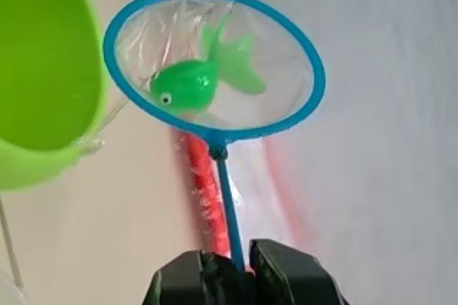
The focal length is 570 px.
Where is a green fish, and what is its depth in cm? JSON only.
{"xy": [183, 88], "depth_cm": 17.8}
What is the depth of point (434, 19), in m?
0.60
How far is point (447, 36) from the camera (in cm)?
59.9
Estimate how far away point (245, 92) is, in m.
0.18
